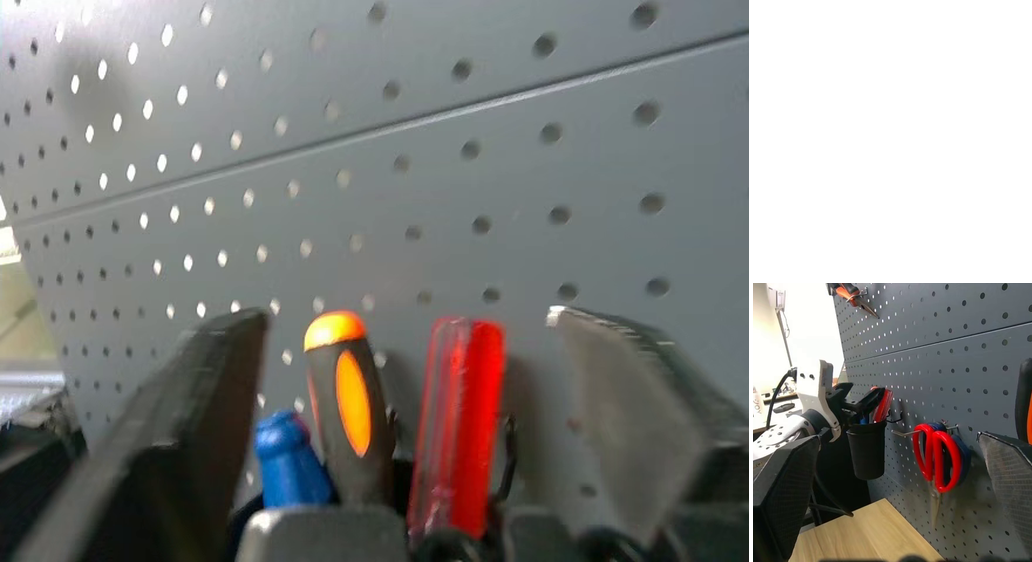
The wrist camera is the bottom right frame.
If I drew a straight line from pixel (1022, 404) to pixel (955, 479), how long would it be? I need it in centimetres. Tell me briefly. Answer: The Euclidean distance from pixel (1022, 404) to pixel (955, 479) measures 13 cm.
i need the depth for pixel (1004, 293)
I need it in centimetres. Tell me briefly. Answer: The camera depth at pixel (1004, 293) is 20 cm.
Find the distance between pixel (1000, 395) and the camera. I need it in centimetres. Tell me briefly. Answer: Pixel (1000, 395) lies at roughly 23 cm from the camera.
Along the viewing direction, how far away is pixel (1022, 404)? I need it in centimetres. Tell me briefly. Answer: The distance between the lens and pixel (1022, 404) is 17 cm.
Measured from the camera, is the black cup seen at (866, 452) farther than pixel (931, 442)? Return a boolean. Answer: true
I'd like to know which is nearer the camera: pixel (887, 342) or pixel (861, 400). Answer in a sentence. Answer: Of pixel (887, 342) and pixel (861, 400), the shallower in depth is pixel (861, 400).
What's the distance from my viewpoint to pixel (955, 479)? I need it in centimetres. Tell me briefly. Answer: The distance from the camera to pixel (955, 479) is 27 cm.
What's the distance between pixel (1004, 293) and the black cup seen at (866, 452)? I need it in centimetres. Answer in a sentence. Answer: In the real scene, pixel (1004, 293) and the black cup seen at (866, 452) are separated by 30 cm, point to point.
